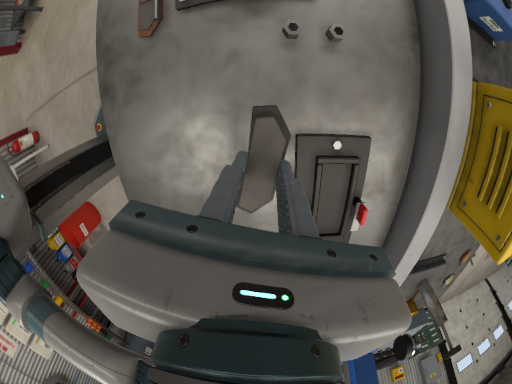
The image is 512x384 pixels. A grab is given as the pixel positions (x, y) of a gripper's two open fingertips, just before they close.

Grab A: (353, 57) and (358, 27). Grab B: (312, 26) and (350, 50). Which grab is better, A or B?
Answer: B

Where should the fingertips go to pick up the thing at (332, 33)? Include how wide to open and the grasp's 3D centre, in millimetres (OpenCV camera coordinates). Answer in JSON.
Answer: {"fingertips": [[322, 22], [346, 46]], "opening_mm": 47, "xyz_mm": [107, -214, 185]}

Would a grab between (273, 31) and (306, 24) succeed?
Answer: Yes

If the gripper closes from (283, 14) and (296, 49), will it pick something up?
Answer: Yes

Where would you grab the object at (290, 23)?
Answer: [[275, 25], [307, 37]]

